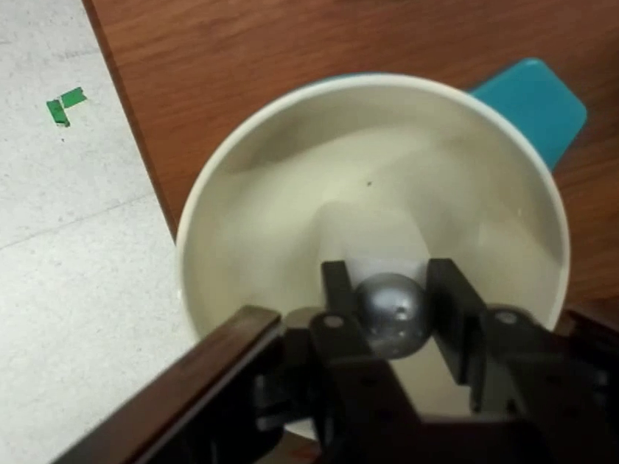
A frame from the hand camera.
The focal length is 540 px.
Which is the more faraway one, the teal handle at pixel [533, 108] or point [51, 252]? Point [51, 252]
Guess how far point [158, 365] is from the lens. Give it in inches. Roughly 43.3 in
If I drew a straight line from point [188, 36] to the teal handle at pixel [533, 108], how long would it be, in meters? Roughly 0.129 m
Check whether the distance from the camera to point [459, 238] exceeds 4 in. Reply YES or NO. YES
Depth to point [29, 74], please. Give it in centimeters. Roughly 94.6 cm
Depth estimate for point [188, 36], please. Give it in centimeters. Roughly 20.9 cm
